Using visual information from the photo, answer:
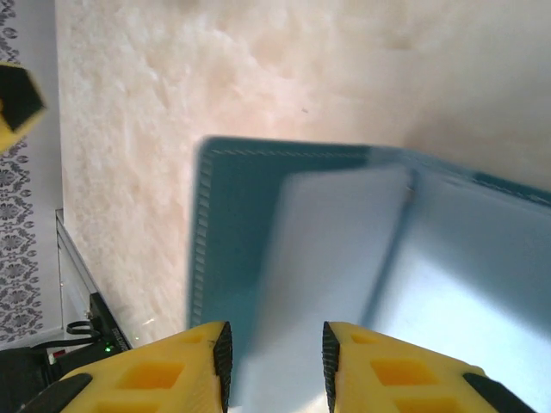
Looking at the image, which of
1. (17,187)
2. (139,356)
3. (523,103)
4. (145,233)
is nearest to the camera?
(139,356)

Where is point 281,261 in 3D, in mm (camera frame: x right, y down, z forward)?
(2, 16, 103)

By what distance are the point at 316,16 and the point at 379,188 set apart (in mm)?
82

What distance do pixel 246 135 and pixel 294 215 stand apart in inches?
3.89

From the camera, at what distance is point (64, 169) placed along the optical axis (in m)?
0.505

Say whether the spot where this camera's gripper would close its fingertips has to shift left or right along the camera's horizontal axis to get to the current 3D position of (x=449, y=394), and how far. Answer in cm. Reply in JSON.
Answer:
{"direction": "right", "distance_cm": 2.9}

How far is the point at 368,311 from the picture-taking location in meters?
0.135

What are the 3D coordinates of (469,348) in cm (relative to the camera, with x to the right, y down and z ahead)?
(6.6, 4.7, 11.4)

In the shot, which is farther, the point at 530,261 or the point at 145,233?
the point at 145,233

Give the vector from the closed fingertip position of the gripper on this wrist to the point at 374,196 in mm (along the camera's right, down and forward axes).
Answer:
(32, -40, 18)

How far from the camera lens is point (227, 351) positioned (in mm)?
90

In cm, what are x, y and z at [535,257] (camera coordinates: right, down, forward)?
(7.5, 1.4, 9.7)

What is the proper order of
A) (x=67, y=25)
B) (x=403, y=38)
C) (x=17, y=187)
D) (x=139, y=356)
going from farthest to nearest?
(x=17, y=187), (x=67, y=25), (x=403, y=38), (x=139, y=356)

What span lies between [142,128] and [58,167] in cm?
36.9

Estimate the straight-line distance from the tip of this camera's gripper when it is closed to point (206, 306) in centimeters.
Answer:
2.3

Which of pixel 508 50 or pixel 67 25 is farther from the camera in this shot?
pixel 67 25

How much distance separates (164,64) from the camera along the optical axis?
241mm

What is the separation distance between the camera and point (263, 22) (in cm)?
16.5

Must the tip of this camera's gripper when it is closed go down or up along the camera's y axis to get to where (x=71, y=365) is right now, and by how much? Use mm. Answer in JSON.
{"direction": "down", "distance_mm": 134}

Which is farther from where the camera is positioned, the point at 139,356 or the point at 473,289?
the point at 473,289

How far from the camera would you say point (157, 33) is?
0.242 meters

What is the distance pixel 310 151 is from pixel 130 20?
25.4cm

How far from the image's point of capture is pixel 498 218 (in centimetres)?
10.3

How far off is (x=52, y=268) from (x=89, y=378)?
695 mm

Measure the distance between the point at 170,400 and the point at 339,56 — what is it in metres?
0.131

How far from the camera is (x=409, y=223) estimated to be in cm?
12.4

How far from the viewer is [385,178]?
11.1 cm
